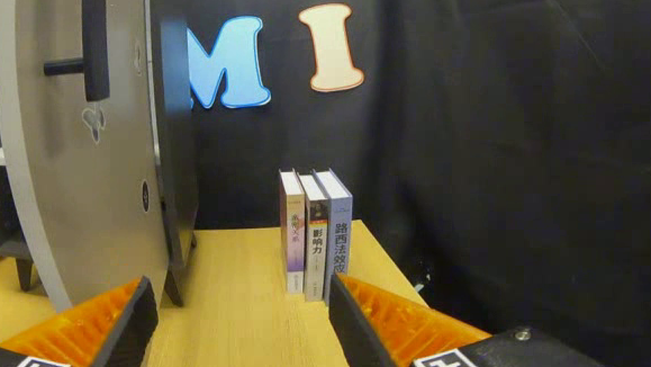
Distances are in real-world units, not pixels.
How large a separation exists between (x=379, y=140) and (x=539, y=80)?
518 millimetres

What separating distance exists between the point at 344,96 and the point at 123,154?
2.568ft

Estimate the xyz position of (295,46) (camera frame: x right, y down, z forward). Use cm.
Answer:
(-7.5, -44.0, 95.3)

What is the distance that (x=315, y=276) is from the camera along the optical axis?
668 mm

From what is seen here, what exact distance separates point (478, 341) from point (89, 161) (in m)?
0.27

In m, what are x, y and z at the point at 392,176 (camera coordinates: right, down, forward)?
(0.211, -0.020, 1.106)

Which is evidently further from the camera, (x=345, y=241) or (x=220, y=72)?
(x=220, y=72)

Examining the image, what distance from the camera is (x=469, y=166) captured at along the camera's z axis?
0.89 m

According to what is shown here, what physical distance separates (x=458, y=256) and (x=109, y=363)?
998 millimetres

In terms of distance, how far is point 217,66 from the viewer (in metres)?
0.90

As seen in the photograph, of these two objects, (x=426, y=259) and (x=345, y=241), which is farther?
(x=426, y=259)

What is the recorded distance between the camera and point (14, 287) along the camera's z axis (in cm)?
52.6

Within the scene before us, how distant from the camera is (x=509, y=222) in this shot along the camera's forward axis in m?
0.80

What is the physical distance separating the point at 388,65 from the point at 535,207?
2.050 feet

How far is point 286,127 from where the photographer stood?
100.1 centimetres

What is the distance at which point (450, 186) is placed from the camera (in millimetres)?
953

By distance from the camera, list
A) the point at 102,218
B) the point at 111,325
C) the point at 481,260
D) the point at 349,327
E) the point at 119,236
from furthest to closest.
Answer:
the point at 481,260, the point at 119,236, the point at 102,218, the point at 349,327, the point at 111,325

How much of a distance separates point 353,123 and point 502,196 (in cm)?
48.7

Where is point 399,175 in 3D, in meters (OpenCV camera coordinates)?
(0.233, -0.023, 1.108)

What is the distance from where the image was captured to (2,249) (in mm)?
494

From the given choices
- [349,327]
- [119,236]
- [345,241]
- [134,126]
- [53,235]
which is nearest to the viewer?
[349,327]

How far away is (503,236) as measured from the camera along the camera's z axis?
82.3cm

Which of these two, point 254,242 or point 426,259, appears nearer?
point 254,242
